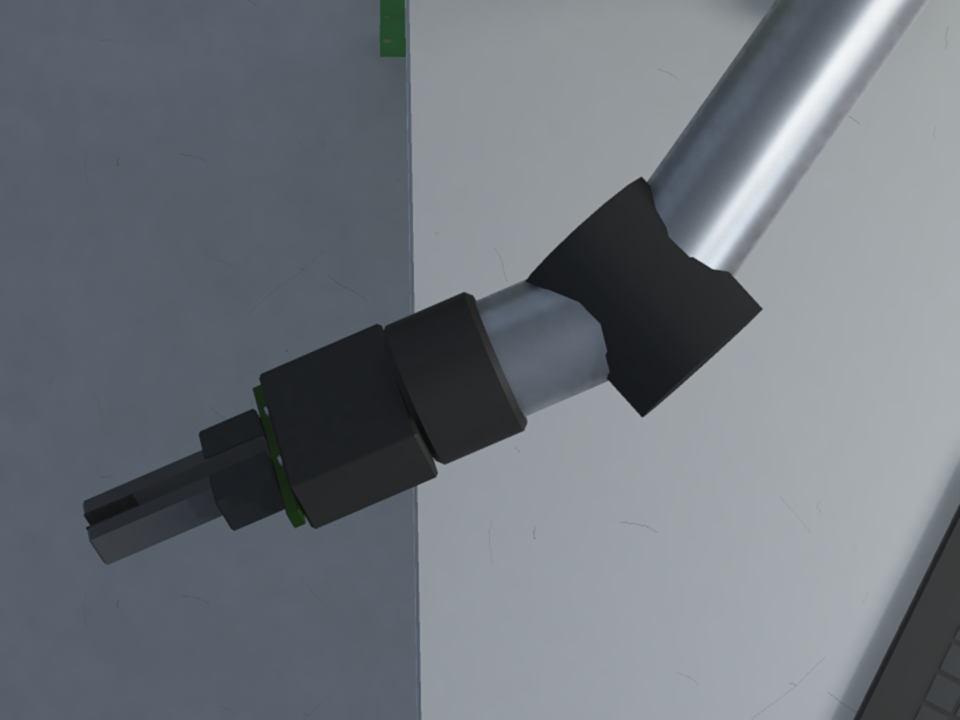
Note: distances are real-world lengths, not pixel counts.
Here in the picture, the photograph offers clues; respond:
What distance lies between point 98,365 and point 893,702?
0.98 m

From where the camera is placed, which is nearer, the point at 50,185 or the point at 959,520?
the point at 959,520

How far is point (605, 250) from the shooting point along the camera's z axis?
1166 millimetres

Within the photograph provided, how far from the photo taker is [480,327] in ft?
3.86

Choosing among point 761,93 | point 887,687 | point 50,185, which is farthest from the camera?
point 50,185

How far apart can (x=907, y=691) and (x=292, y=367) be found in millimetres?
452

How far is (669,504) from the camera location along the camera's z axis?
1.50m

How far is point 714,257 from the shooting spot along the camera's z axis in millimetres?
1179

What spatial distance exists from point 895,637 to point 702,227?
1.322ft

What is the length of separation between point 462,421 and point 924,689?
0.43 m

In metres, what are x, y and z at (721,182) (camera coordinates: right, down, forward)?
(0.107, -0.078, 1.176)

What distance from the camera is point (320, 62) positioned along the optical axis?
7.598 ft

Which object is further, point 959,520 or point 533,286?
point 959,520

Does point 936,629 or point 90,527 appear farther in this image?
point 936,629

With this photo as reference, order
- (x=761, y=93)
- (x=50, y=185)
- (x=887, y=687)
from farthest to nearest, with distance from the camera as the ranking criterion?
(x=50, y=185) > (x=887, y=687) > (x=761, y=93)

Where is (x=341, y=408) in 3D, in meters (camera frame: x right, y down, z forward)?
(-0.062, 0.022, 1.193)

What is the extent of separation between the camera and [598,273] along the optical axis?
45.96 inches

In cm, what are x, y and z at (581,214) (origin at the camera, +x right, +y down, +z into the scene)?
(5.8, -8.3, 152.6)

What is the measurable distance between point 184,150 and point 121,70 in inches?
3.53

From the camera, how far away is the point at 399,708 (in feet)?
7.34

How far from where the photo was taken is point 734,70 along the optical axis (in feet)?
3.92

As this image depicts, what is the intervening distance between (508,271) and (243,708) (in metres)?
0.82

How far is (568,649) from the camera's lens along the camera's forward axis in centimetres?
148.9
